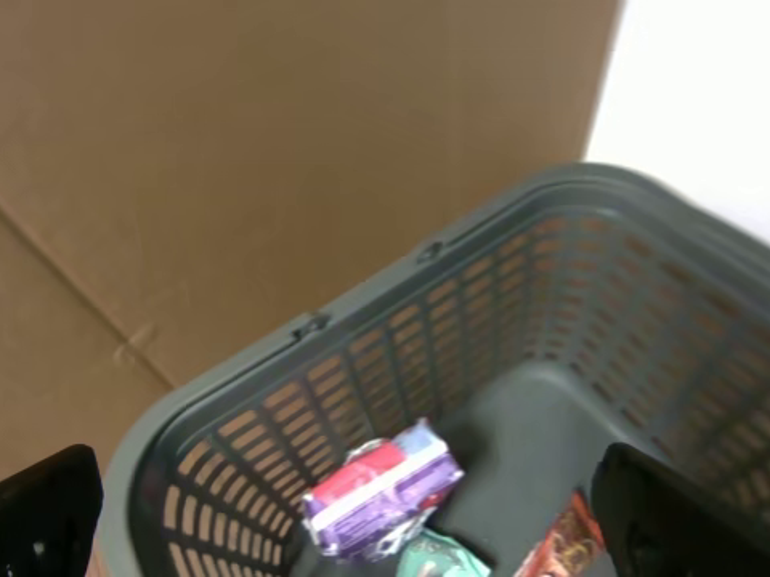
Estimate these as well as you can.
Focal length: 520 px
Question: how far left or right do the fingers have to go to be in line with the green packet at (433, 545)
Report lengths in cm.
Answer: right 7.9

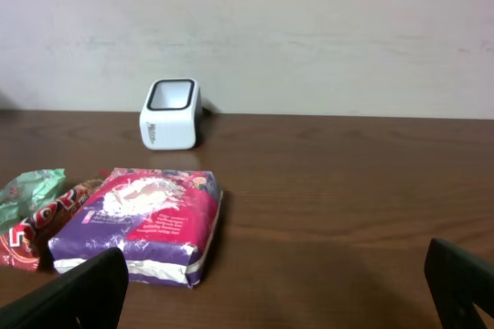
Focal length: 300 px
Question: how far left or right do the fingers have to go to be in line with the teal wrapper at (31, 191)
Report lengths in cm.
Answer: left 28.5

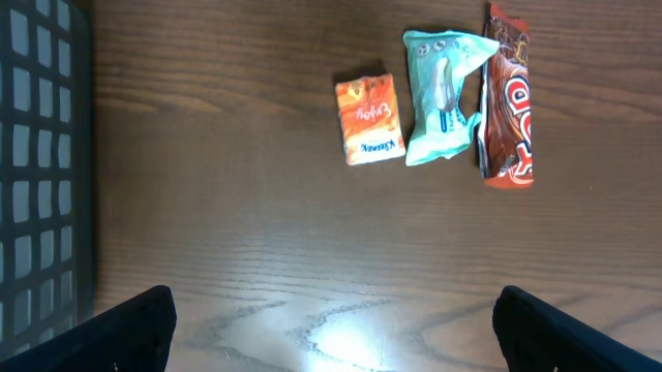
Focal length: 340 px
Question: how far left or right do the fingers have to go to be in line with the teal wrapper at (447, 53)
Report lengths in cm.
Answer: right 9.6

